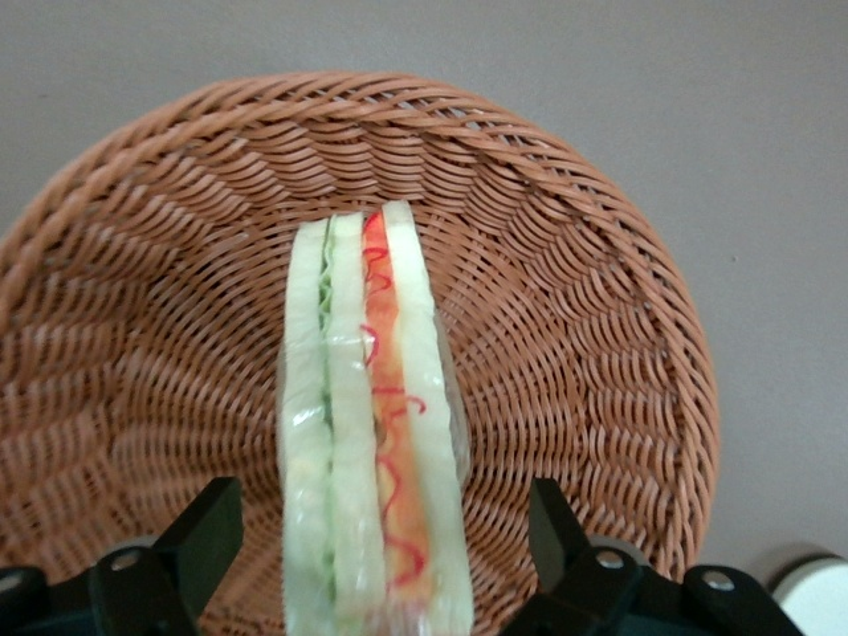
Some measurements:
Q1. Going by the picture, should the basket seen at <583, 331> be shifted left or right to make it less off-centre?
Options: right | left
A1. left

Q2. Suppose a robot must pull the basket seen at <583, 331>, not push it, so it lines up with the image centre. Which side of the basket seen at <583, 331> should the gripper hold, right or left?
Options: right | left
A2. left

